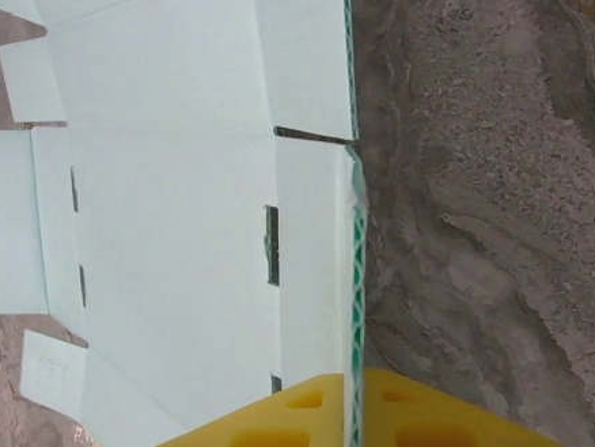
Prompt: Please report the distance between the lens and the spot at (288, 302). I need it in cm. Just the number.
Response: 12.7

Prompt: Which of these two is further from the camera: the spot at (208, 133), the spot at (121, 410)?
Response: spot at (121, 410)

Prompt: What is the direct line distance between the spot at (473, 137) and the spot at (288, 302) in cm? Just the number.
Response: 11.4

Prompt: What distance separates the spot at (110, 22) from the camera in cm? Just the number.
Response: 17.8

